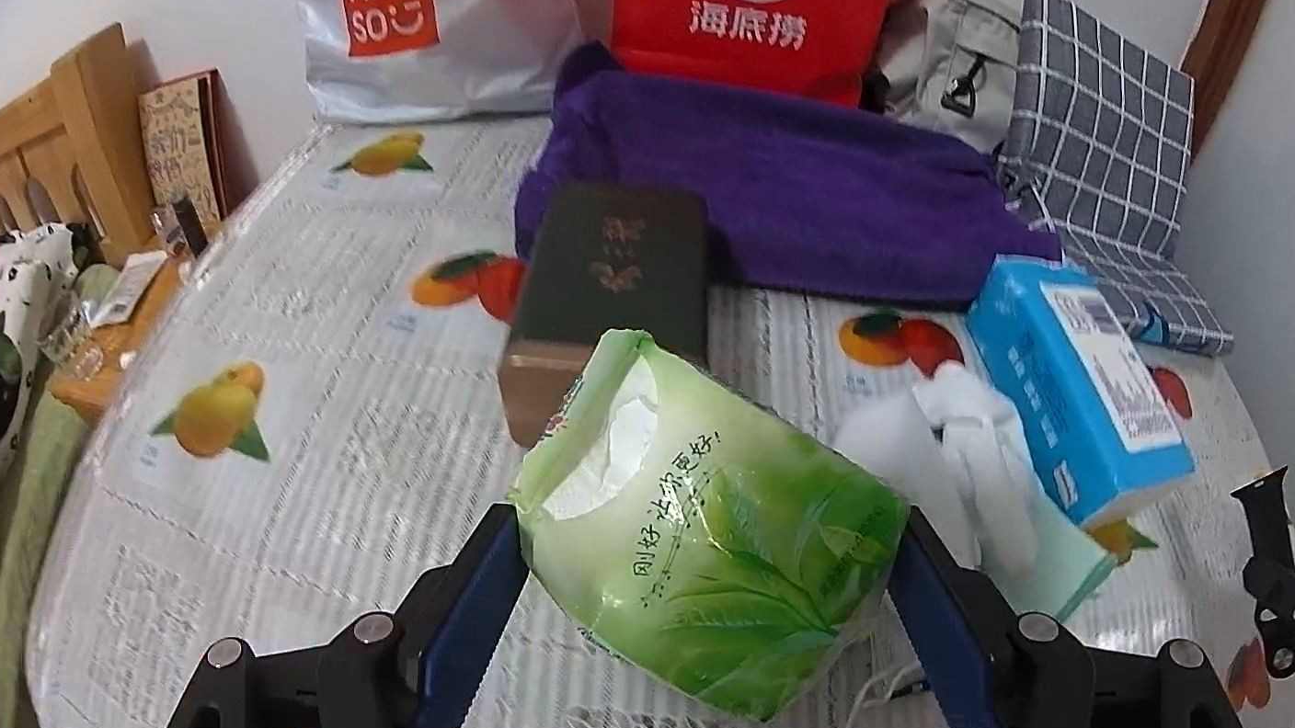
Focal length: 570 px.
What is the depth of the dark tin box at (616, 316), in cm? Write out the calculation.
Physical size ≈ 7.6 cm
Opposite edges: (515, 312), (707, 320)
Size in the image = √((707 − 515)² + (320 − 312)²) = 192 px
Distance from the camera = focal length × physical size / size in the image = 570 × 7.6 / 192 = 22.6 cm
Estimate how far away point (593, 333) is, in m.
0.208
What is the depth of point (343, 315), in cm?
27.0
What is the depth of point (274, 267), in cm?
28.4
